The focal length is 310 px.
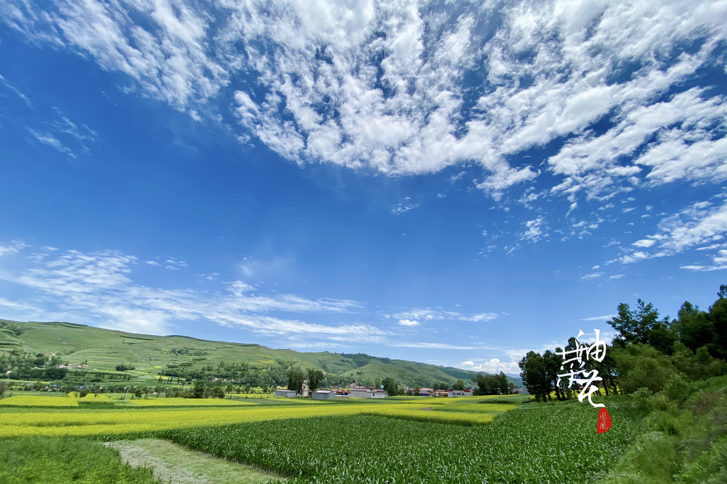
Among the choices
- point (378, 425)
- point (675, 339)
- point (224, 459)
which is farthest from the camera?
point (675, 339)

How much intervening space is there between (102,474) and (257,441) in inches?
456

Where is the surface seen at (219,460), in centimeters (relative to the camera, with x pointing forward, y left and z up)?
(2342, 1103, -1673)

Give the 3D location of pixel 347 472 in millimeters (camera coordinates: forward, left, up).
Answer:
(16281, 829, -12298)

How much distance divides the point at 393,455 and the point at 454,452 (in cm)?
390

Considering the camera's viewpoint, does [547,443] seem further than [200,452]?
No

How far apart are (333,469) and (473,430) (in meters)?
18.8

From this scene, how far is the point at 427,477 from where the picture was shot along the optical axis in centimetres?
1505

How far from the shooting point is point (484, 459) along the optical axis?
17.4 meters

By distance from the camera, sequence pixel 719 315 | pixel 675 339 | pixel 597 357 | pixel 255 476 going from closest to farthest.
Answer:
pixel 597 357
pixel 255 476
pixel 719 315
pixel 675 339

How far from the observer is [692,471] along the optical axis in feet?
36.2

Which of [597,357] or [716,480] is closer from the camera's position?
[716,480]

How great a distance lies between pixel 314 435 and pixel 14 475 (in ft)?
65.5

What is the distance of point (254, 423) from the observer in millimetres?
36469

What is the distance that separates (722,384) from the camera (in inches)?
985

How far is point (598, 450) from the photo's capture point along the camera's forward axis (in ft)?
57.6

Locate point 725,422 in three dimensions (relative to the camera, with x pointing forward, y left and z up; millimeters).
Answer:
(14469, -17090, -8564)

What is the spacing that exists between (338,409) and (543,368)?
5151 cm

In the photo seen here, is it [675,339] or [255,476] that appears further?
[675,339]

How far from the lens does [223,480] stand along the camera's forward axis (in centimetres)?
1873

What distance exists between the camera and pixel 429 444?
76.8 feet

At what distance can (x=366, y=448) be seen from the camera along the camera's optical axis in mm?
23359

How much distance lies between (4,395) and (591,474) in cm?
9021
